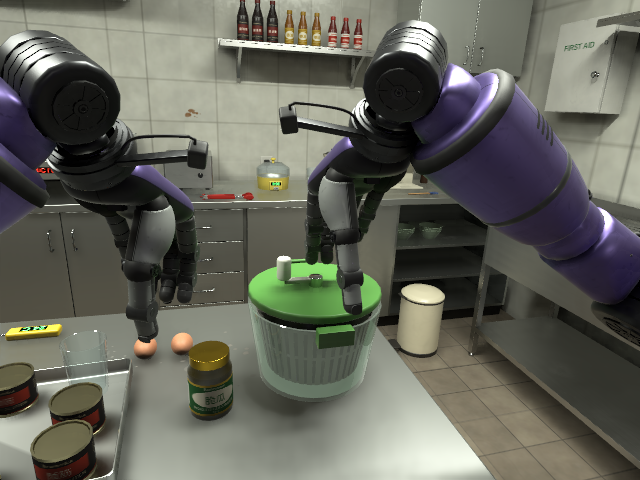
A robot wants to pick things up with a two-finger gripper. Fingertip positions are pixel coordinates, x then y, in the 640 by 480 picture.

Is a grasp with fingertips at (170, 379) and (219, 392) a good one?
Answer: No

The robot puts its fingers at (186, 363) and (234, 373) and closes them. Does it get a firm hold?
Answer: Yes

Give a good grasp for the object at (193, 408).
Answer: [[180, 371], [237, 365]]

